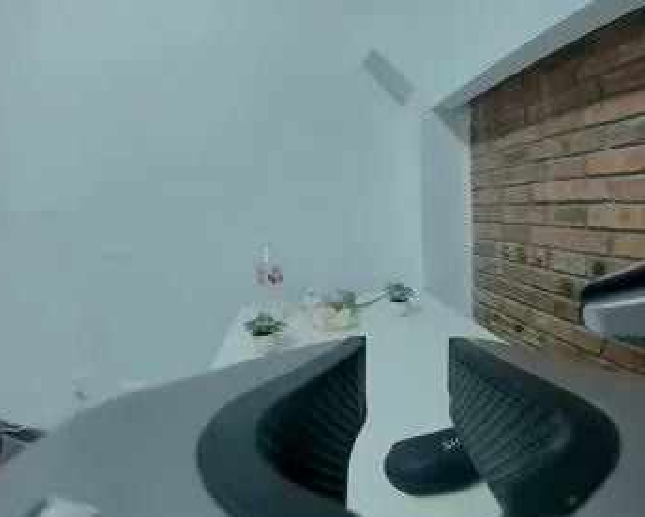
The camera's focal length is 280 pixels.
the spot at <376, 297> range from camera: 91.9 centimeters
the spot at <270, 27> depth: 89.2 centimeters
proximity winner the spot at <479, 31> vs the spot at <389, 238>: The spot at <479, 31>
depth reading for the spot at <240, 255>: 102.4 centimeters
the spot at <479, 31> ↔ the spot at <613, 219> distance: 60.1 centimeters
